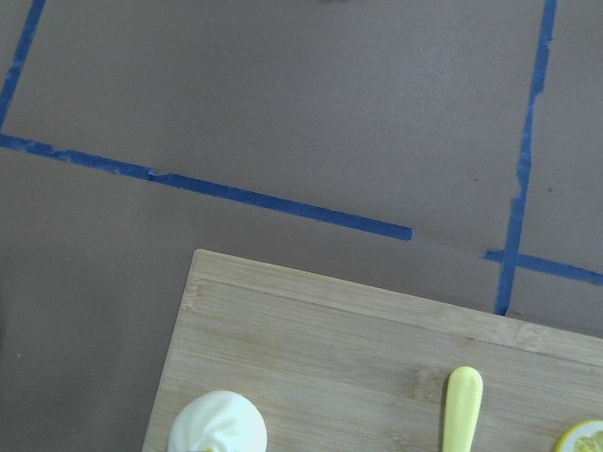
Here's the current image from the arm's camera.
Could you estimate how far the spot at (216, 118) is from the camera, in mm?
329
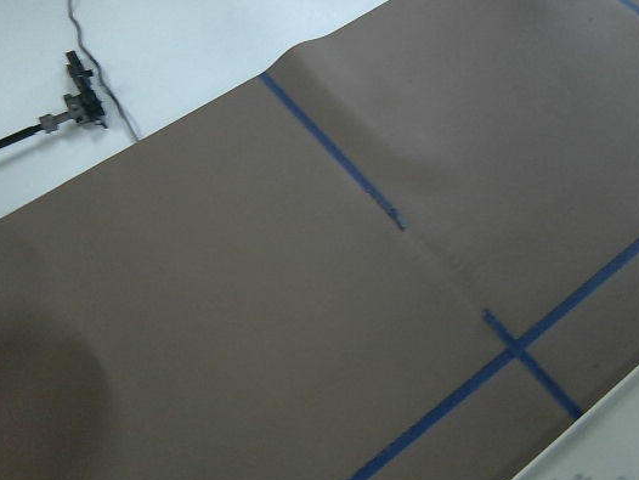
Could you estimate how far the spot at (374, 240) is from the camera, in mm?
528
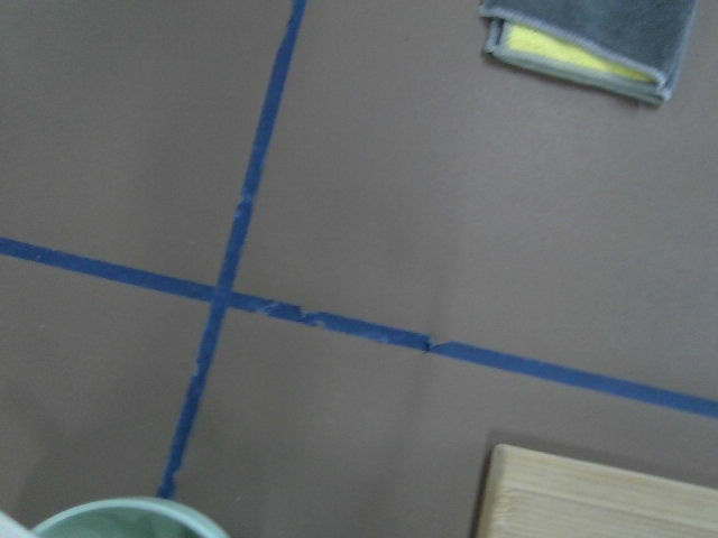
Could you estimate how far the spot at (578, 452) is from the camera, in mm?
297
